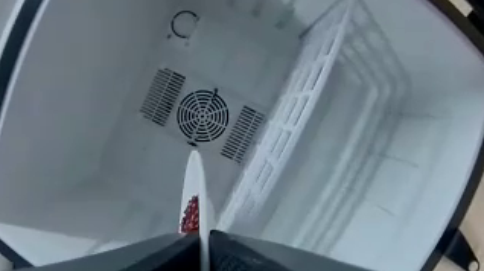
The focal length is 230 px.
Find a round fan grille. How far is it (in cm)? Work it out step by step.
Pixel: (201, 114)
Edges: (202, 90), (202, 142)
Size in pixels = 142 - 90 = 52 px
Real size ≈ 8.2 cm
Depth = focal length × real size / size in pixels = 230 × 8.2 / 52 = 36.3 cm
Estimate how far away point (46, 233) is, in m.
0.20
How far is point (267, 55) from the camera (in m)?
0.35
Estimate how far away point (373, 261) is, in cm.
20.4
